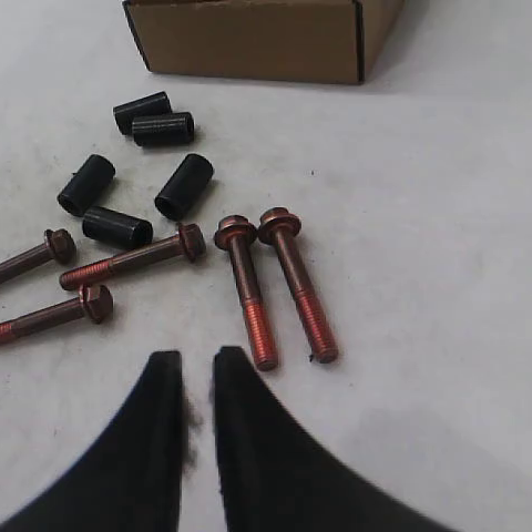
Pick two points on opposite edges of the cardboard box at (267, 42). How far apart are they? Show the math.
Physical size ≈ 15.7 cm
Opposite edges: (136, 42), (384, 42)
Size in pixels = 384 − 136 = 248 px
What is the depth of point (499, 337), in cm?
20.2
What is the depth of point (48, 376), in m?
0.243
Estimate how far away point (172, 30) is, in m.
0.345
